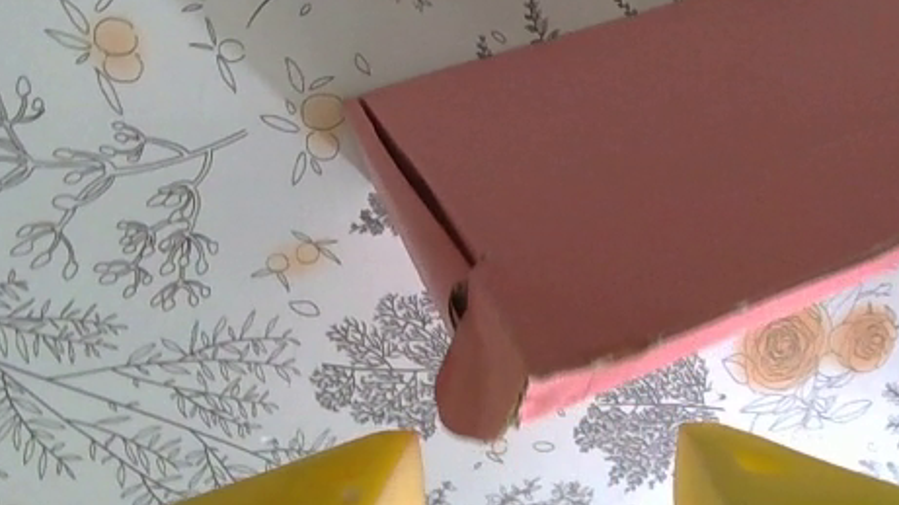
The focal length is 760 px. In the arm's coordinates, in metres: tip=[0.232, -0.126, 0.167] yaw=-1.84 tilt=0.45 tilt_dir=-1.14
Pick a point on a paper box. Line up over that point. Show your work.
Paper box: pixel (615, 195)
Going straight down, the gripper lands at: (375, 220)
Gap right in the picture ≈ 0.024 m
Gap up in the picture ≈ 0.027 m
Picture right, in the arm's axes = (cos(yaw), sin(yaw)) = (cos(-1.84), sin(-1.84)) = (-0.266, -0.964)
Picture up, in the arm's axes = (-sin(yaw), cos(yaw)) = (0.964, -0.266)
Move = gap right × picture right + gap up × picture up = 0.024 × (-0.266, -0.964) + 0.027 × (0.964, -0.266) = (0.020, -0.030) m
Goal = tip + move = (0.232, -0.126) + (0.020, -0.030) = (0.252, -0.156) m
Distance to move = √(0.020² + (-0.030)²) = 0.036 m
Already lined up (within 0.02 m)? 0.036 ≥ 0.02, so no
